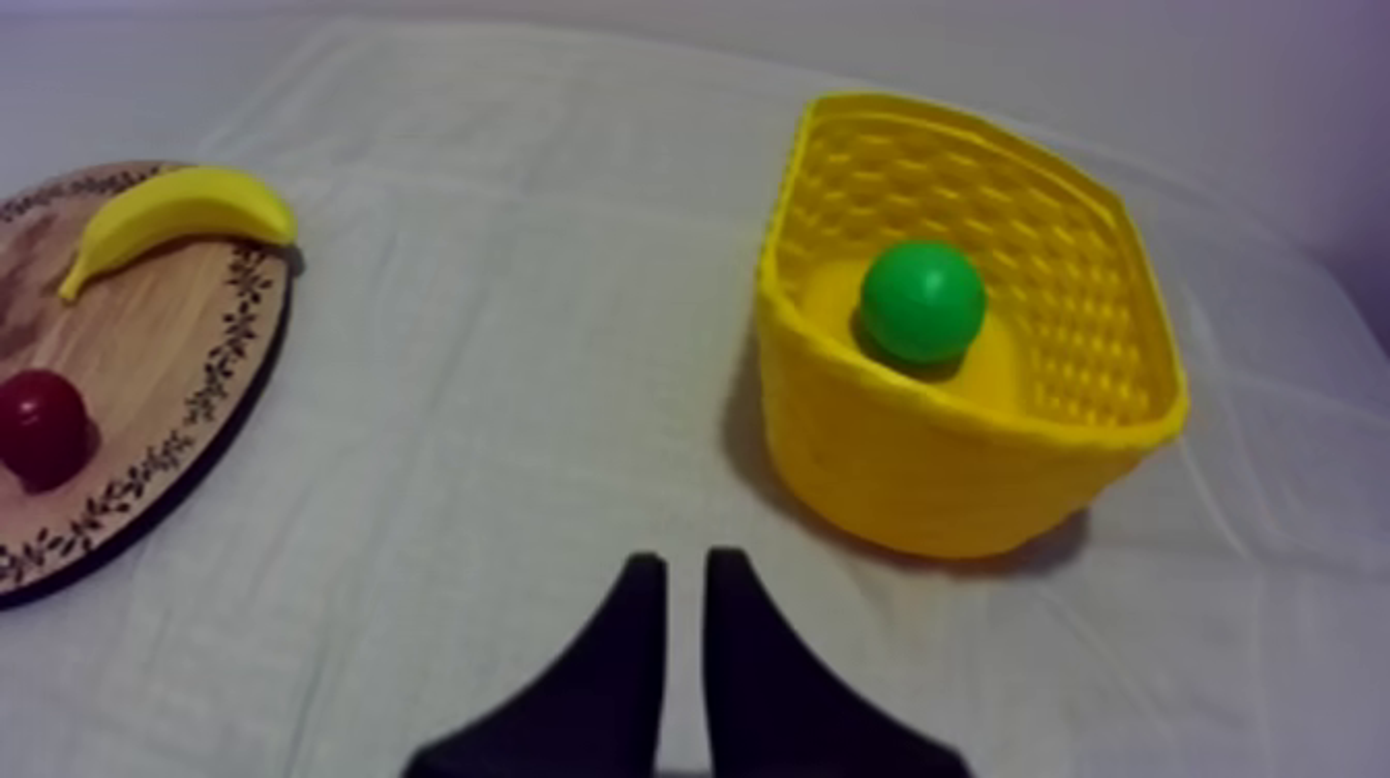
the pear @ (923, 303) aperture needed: 6.1cm
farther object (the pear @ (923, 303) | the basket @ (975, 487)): the pear
